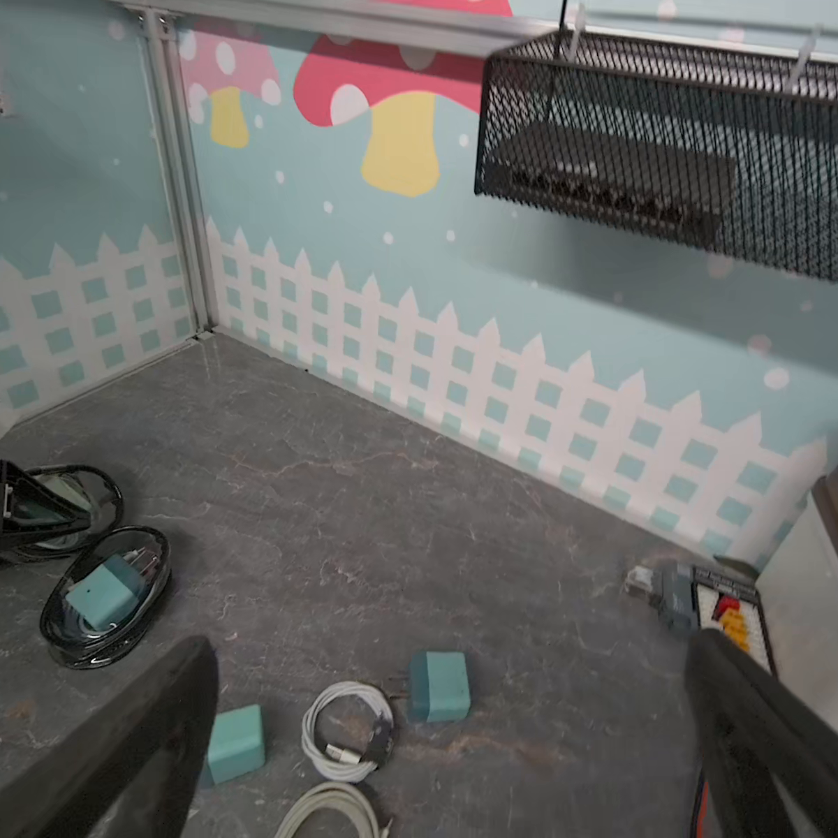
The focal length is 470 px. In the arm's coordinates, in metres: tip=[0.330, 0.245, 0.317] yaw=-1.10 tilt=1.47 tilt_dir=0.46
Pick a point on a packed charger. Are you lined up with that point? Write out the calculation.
Packed charger: at (104, 596)
Spot straight below the gripper: below the image
Error right in the image: about -0.251 m
Error up in the image: about 0.186 m
Image right, in the arm's axes = (cos(yaw), sin(yaw)) = (cos(-1.10), sin(-1.10)) = (0.454, -0.891)
Image up, in the arm's axes = (-sin(yaw), cos(yaw)) = (0.891, 0.454)
Move = error right * image right + error up * image up = -0.251 * (0.454, -0.891) + 0.186 * (0.891, 0.454) = (0.052, 0.308) m
New position = tip + move = (0.330, 0.245) + (0.052, 0.308) = (0.382, 0.553) m
Distance to move = sqrt(0.052^2 + 0.308^2) = 0.312 m
Lined up (within 0.02 m)? 0.312 >= 0.02, so no
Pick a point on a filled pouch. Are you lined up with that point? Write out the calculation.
Filled pouch: at (91, 648)
Spot straight below the gripper: below the image
Error right in the image: about -0.240 m
Error up in the image: about 0.149 m
Image right, in the arm's axes = (cos(yaw), sin(yaw)) = (cos(-1.10), sin(-1.10)) = (0.454, -0.891)
Image up, in the arm's axes = (-sin(yaw), cos(yaw)) = (0.891, 0.454)
Move = error right * image right + error up * image up = -0.240 * (0.454, -0.891) + 0.149 * (0.891, 0.454) = (0.024, 0.281) m
New position = tip + move = (0.330, 0.245) + (0.024, 0.281) = (0.354, 0.526) m
Distance to move = sqrt(0.024^2 + 0.281^2) = 0.282 m
Lined up (within 0.02 m)? 0.282 >= 0.02, so no
